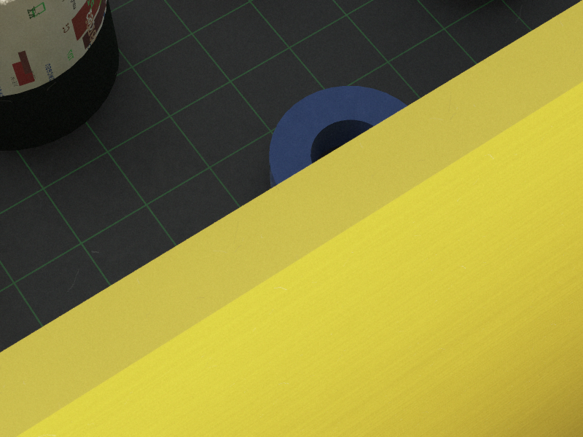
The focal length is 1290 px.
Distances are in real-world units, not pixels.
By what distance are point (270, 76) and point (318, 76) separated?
0.068 feet

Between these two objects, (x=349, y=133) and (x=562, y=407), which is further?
(x=562, y=407)

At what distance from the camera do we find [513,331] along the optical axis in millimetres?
493

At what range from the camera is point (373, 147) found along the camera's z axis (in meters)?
0.324

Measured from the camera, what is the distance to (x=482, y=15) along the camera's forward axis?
0.562 metres

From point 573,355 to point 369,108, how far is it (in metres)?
0.169

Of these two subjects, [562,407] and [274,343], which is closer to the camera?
[274,343]

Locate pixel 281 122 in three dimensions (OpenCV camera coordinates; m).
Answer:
(-0.004, -0.038, 0.515)

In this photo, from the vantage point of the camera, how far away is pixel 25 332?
1.619 feet

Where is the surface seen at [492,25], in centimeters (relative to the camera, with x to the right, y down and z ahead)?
(8.7, -8.4, 55.9)

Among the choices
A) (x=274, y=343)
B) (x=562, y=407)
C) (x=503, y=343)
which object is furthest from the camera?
(x=562, y=407)

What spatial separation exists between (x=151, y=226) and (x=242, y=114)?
63 mm

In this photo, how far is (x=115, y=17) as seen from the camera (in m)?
0.563

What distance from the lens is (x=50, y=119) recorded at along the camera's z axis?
520 mm

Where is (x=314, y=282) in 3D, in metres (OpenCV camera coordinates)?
(0.006, 0.016, 0.328)

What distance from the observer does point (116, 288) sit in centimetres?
30.6

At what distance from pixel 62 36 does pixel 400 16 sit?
156 mm

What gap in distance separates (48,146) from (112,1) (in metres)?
0.078

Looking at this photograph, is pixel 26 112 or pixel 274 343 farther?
pixel 26 112

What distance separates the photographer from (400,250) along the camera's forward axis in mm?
348

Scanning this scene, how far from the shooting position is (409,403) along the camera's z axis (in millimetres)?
482

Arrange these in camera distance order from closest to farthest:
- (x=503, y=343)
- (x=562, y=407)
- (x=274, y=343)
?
(x=274, y=343) → (x=503, y=343) → (x=562, y=407)
